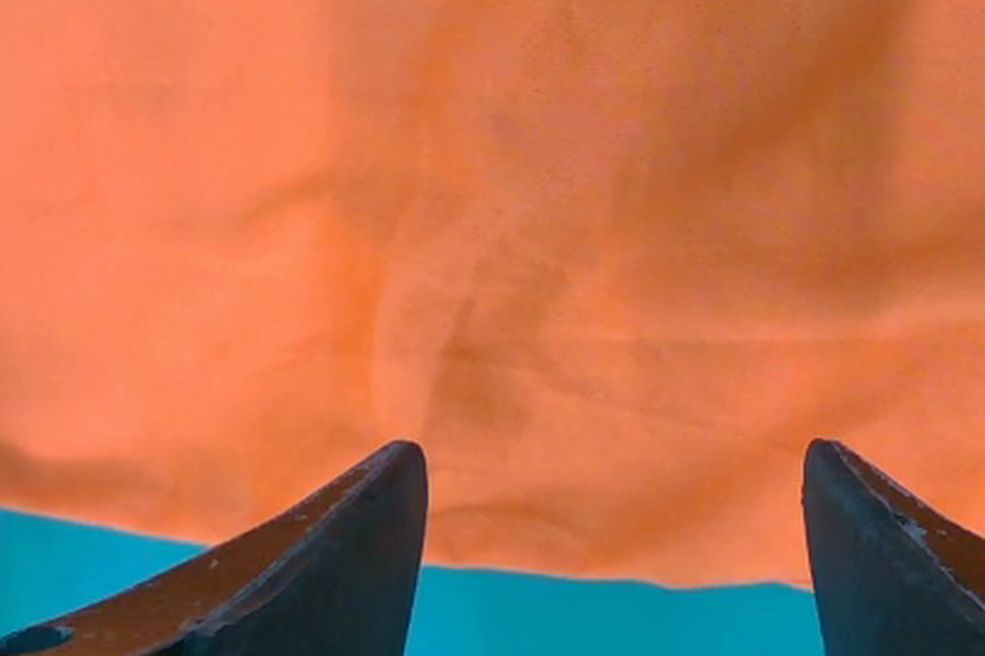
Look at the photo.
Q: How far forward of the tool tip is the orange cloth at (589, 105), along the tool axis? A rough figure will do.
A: 0.09 metres
